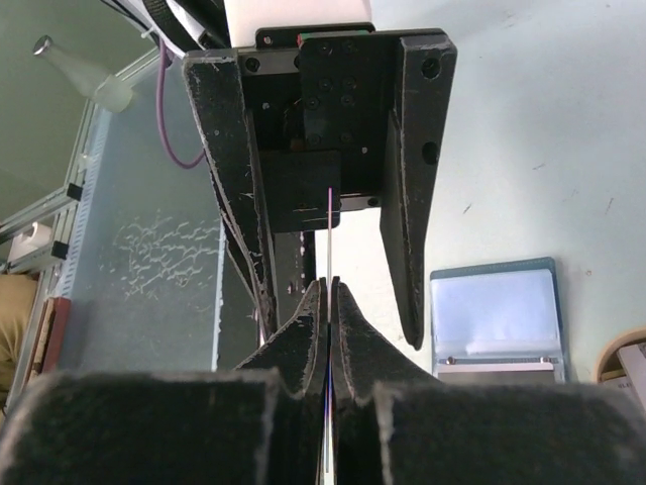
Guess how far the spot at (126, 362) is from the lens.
22.8 inches.
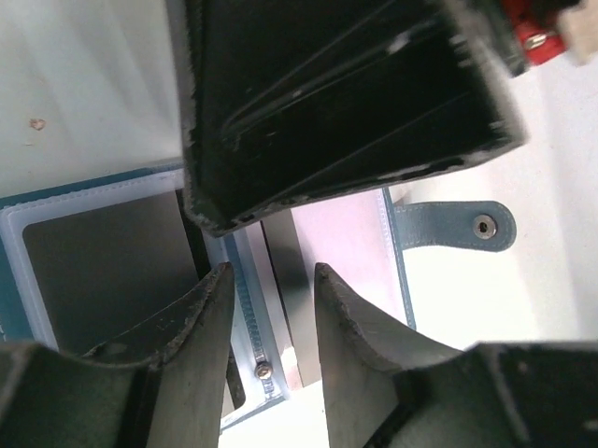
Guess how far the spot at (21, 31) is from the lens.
4.8 inches.
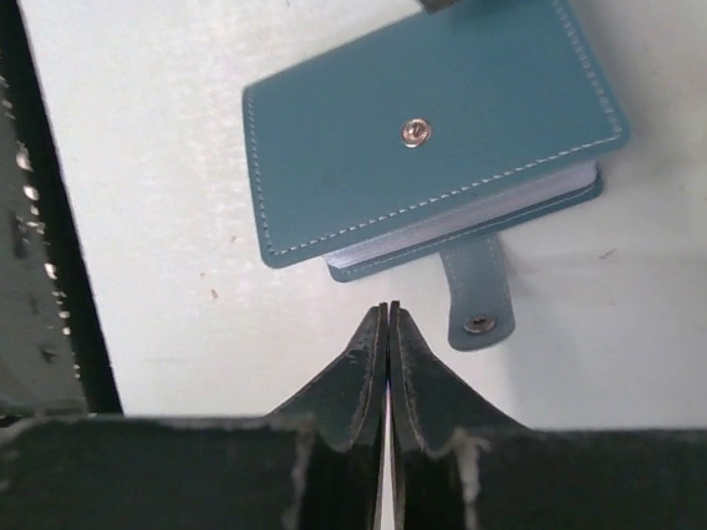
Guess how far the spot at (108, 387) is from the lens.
9.7 inches.
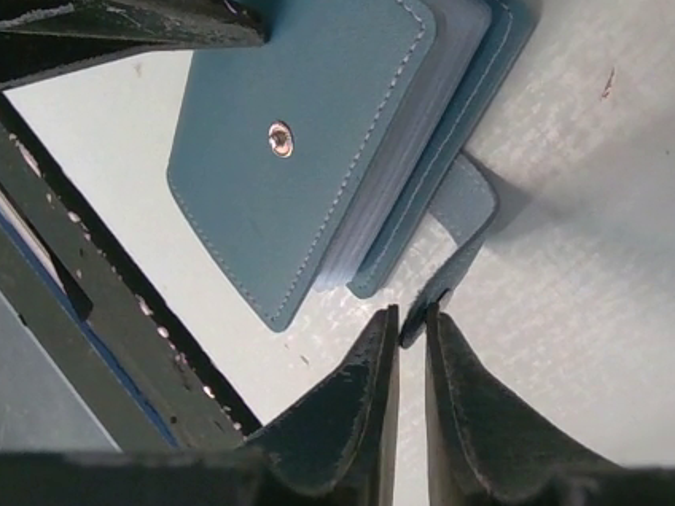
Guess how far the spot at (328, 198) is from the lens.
6.5 inches.
